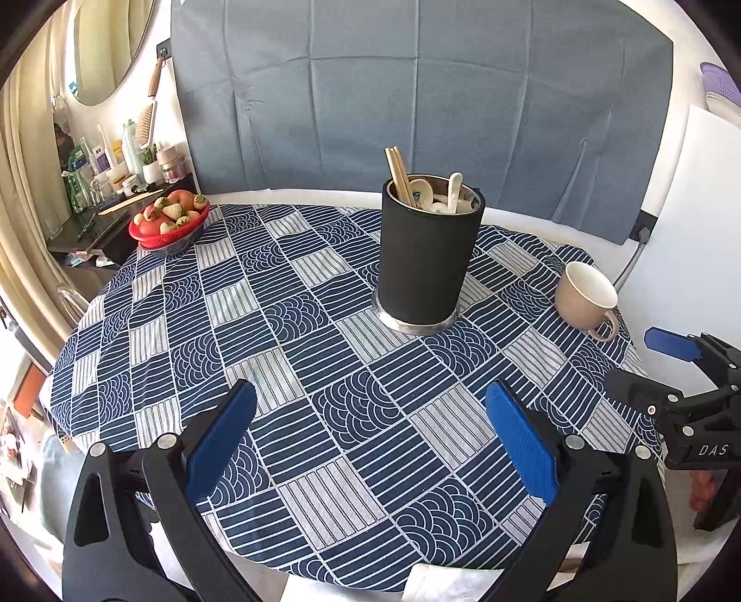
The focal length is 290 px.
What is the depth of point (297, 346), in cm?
33.3
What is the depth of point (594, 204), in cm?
47.8
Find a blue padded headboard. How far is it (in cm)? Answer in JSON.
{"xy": [538, 99], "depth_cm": 36.8}
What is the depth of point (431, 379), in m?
0.304
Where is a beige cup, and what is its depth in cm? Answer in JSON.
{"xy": [580, 302], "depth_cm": 31.0}
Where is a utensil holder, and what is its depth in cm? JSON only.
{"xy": [425, 249], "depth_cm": 26.4}
